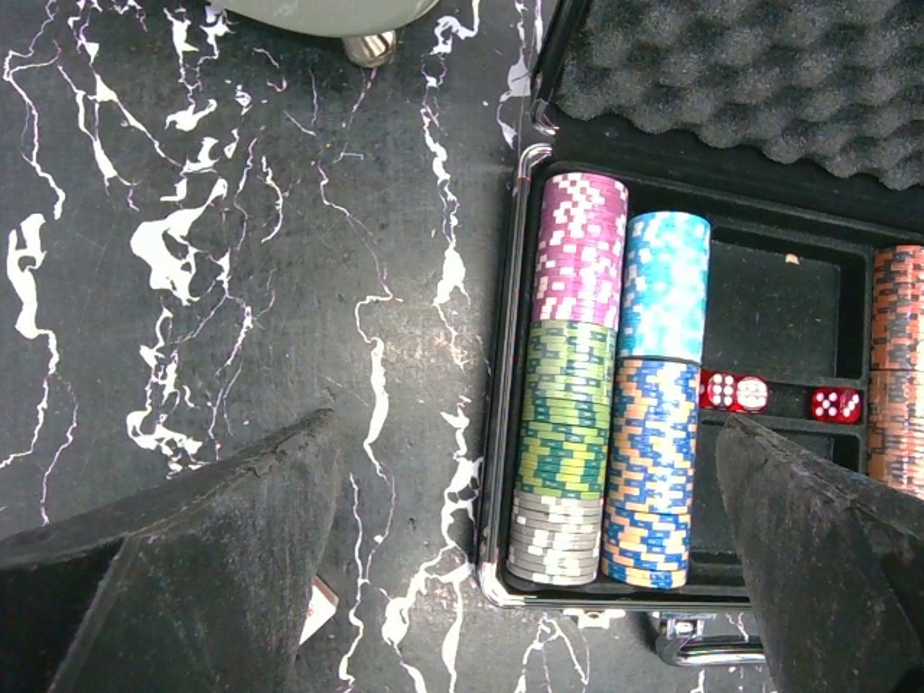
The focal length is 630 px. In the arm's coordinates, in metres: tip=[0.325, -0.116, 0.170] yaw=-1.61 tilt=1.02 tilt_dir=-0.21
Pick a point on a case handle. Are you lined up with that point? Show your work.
Case handle: pixel (687, 648)
Going straight down, the gripper lands at: (446, 427)
Error right in the image ≈ 0.121 m
Error up in the image ≈ -0.110 m
Image right, in the arm's axes = (cos(yaw), sin(yaw)) = (cos(-1.61), sin(-1.61)) = (-0.039, -0.999)
Image up, in the arm's axes = (-sin(yaw), cos(yaw)) = (0.999, -0.039)
Move = error right × image right + error up × image up = 0.121 × (-0.039, -0.999) + (-0.110) × (0.999, -0.039) = (-0.115, -0.117) m
Target = tip + move = (0.325, -0.116) + (-0.115, -0.117) = (0.210, -0.233) m
Distance to move = √((-0.115)² + (-0.117)²) = 0.164 m
Lined up (within 0.02 m)? 0.164 ≥ 0.02, so no
